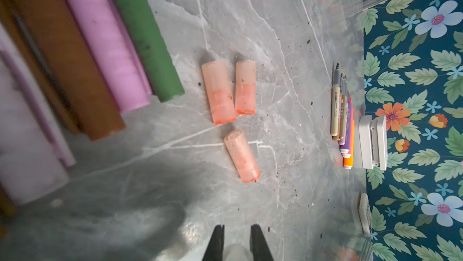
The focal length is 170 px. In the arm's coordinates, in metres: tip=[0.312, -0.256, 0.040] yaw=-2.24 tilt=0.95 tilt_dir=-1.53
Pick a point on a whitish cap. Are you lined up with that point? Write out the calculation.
Whitish cap: at (237, 259)
Going straight down, the gripper lands at: (205, 222)
Error right in the picture ~ -0.019 m, ignoring height (the point only appears right of the landing spot because of the viewpoint)
Error up in the picture ~ 0.003 m
Picture right, in the arm's axes = (cos(yaw), sin(yaw)) = (cos(-2.24), sin(-2.24)) = (-0.620, -0.784)
Picture up, in the arm's axes = (-sin(yaw), cos(yaw)) = (0.784, -0.620)
Move = error right * picture right + error up * picture up = -0.019 * (-0.620, -0.784) + 0.003 * (0.784, -0.620) = (0.014, 0.013) m
Goal = tip + move = (0.312, -0.256) + (0.014, 0.013) = (0.326, -0.243) m
Distance to move = sqrt(0.014**2 + 0.013**2) = 0.019 m
Lined up (within 0.02 m)? 0.019 < 0.02, so yes
